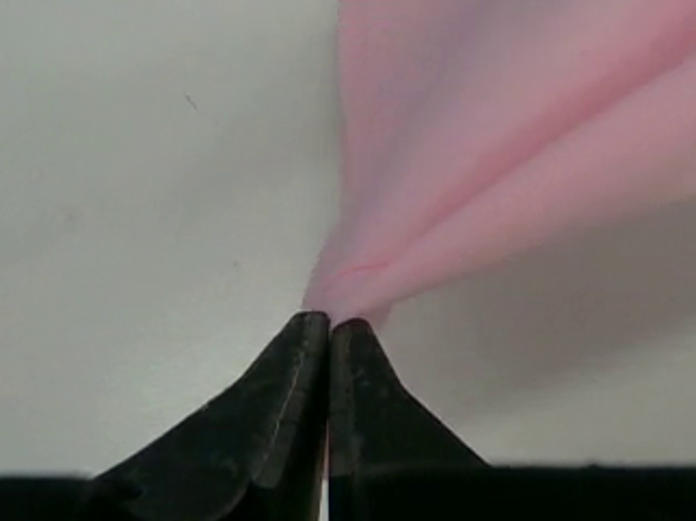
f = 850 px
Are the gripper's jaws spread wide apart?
No, their tips are nearly closed together.
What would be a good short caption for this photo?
Gripper pinching pink fabric
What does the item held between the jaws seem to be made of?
It seems to be made of thin, soft fabric.
Please compare pixel (x=65, y=115) and pixel (x=368, y=457) and say which is nearer to the camera.
Pixel (x=368, y=457)
